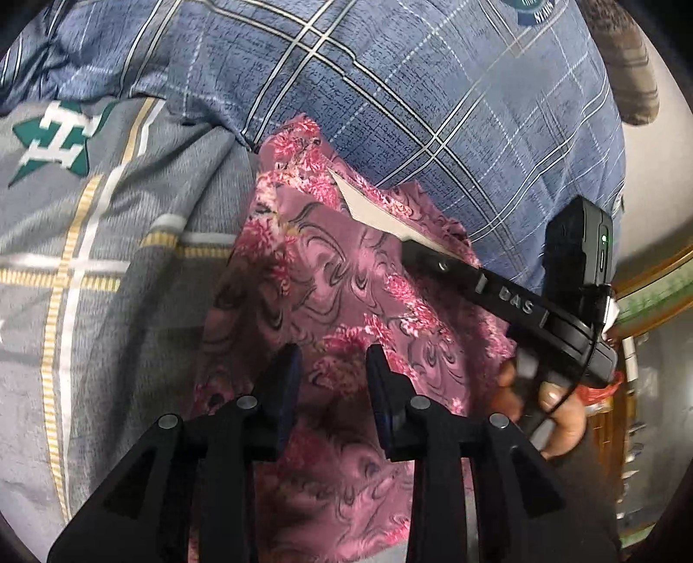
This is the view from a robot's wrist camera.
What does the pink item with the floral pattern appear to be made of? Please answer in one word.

Fabric

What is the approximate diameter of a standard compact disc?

About 12 centimetres

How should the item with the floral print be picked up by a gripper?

It should be pinched gently at a fold or edge and lifted slowly so that it does not snag or stretch.

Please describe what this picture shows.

A pink floral cloth item lies on grey and blue patterned fabric, with black gripper jaws in the foreground and a hand holding a black device marked "DAS" at the right.

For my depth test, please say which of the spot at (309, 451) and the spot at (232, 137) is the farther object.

The spot at (232, 137)

